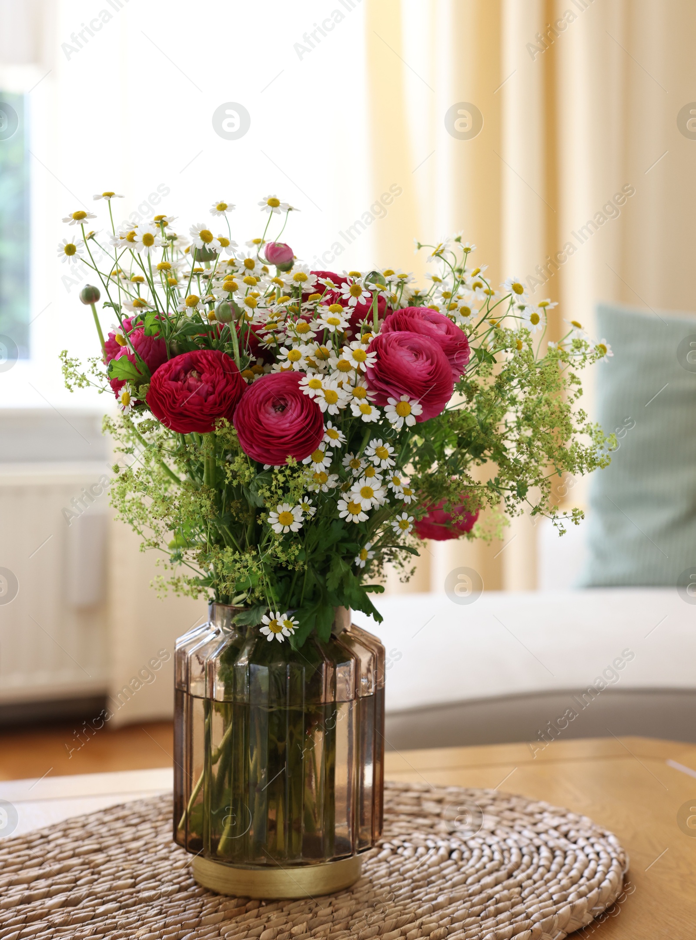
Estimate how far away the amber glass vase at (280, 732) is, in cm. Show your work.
Edges: (238, 606), (238, 894)
Real span: about 20.3 cm
Apparent span = 894 - 606 = 288 px
Focal length: about 900 px
Depth = focal length * real span / apparent span = 900 * 20.3 / 288 = 63.4 cm
